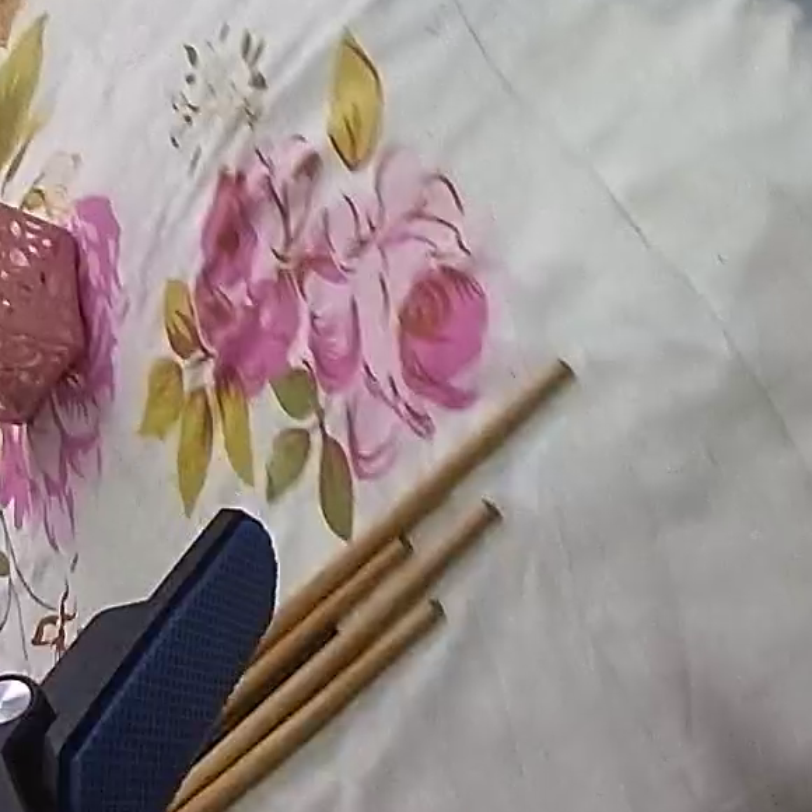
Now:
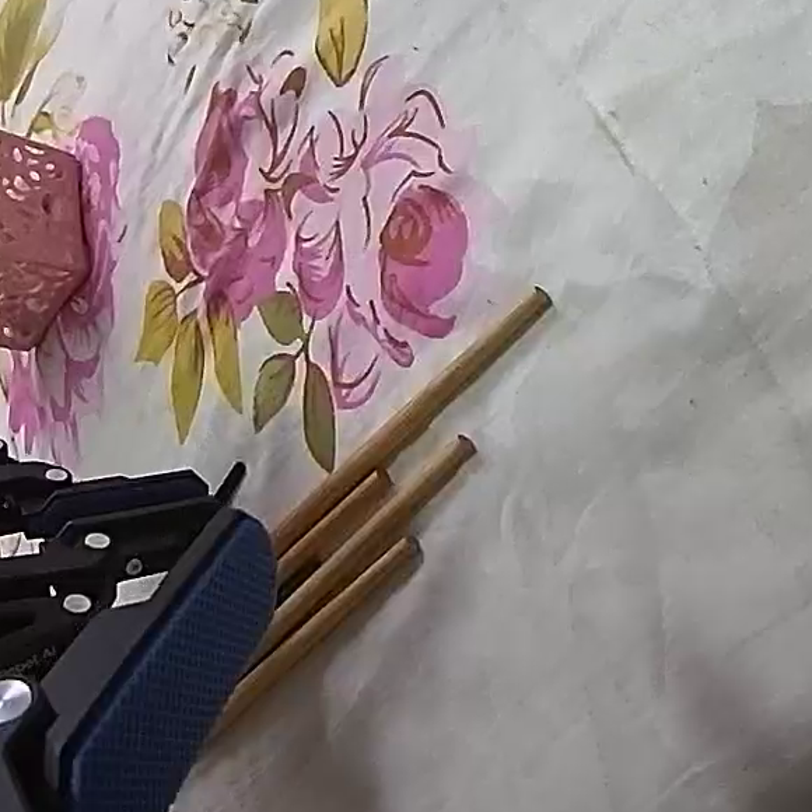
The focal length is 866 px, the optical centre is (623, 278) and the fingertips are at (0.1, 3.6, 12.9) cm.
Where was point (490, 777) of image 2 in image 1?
out of view
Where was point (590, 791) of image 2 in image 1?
out of view
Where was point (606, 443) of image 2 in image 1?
[629, 502]
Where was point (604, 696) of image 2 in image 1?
[632, 743]
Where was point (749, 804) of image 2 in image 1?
out of view
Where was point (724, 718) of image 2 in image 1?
[751, 757]
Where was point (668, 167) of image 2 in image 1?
[684, 246]
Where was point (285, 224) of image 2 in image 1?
[299, 302]
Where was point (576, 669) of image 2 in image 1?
[603, 719]
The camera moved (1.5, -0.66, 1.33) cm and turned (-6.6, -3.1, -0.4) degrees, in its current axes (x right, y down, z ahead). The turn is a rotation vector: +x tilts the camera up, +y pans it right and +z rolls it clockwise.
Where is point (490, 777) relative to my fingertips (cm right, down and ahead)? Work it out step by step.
In image 1: out of view, so can't triangulate
Depth by eye ≈ 18.0 cm
Right of the camera ≈ -3.2 cm
Down from the camera ≈ 11.9 cm
From the fingertips = (right, down, depth) - fingertips = (-3.2, 11.9, 18.0) - (0.1, 3.6, 12.9) = (-3.3, 8.3, 5.1) cm
Would closing now pinch that exact spot? no
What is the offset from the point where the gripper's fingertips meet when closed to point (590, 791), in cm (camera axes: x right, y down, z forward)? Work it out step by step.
In image 1: out of view, so can't triangulate
Depth by eye ≈ 16.8 cm
Right of the camera ≈ -0.7 cm
Down from the camera ≈ 11.4 cm
From the fingertips = (right, down, depth) - fingertips = (-0.7, 11.4, 16.8) - (0.1, 3.6, 12.9) = (-0.8, 7.8, 3.9) cm
Would closing now pinch that exact spot? no
